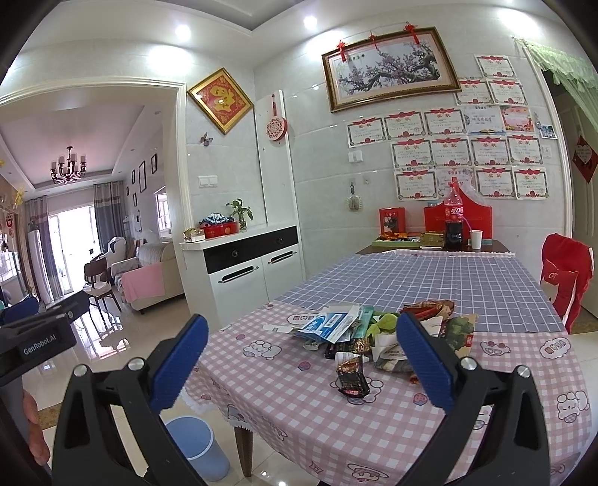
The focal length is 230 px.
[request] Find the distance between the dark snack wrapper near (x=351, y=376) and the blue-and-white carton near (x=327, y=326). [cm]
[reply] around 16.5 cm
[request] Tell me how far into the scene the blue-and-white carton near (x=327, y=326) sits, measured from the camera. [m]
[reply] around 0.473 m
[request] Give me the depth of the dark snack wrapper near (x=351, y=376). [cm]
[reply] around 31.3 cm
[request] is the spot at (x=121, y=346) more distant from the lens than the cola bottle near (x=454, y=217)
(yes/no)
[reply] yes
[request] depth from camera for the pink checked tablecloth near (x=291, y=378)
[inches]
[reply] around 13.7 in
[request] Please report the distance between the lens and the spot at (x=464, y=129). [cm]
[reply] around 101.6 cm
